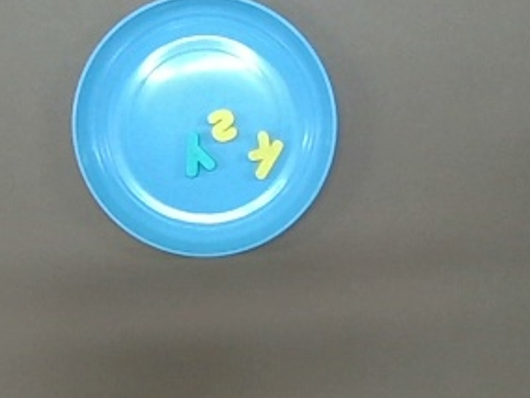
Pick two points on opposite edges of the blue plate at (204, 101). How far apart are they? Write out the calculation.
Actual size ≈ 19.7 cm
Edge pixels: (73, 124), (336, 124)
Apparent size = 336 - 73 = 263 px
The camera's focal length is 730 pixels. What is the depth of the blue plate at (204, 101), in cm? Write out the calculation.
Depth = focal length * actual size / apparent size = 730 * 19.7 / 263 = 54.7 cm
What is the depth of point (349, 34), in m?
0.555
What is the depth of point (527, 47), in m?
0.552
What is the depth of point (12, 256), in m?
0.582
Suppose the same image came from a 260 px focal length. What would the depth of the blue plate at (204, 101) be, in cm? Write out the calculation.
Depth = focal length * actual size / apparent size = 260 * 19.7 / 263 = 19.5 cm
